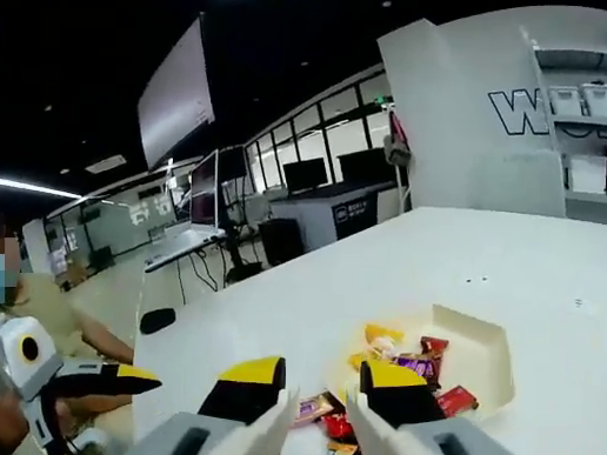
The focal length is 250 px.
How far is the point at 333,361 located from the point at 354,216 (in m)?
2.15

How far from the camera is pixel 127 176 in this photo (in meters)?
4.76

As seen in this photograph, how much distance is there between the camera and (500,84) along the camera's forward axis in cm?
153.4

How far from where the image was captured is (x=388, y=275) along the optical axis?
502 mm

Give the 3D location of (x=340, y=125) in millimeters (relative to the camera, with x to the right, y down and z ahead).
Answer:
(611, -1772, 3993)

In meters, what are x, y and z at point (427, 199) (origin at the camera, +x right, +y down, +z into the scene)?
(1.340, -0.329, 2.457)

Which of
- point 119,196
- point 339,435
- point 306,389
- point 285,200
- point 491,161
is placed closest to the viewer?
point 339,435

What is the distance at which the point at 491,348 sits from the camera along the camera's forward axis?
20.9cm

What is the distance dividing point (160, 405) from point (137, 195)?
6.09 m

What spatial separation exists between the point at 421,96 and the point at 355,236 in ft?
7.32

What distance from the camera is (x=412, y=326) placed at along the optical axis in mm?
300

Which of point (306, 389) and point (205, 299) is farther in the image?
point (205, 299)

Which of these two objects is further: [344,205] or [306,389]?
[344,205]

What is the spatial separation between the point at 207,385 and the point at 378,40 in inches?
131.33

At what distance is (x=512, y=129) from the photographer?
160.7 cm

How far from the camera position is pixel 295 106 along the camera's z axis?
4.51m

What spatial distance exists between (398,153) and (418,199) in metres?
0.56

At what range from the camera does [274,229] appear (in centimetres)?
266.9

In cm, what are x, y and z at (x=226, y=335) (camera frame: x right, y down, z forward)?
(-14.3, 19.3, 40.6)

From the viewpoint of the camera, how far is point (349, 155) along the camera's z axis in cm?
371.8

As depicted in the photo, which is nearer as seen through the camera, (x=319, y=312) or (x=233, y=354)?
(x=233, y=354)

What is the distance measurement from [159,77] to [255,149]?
532.2cm

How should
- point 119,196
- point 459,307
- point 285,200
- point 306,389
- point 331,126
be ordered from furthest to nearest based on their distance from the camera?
point 119,196 → point 331,126 → point 285,200 → point 459,307 → point 306,389
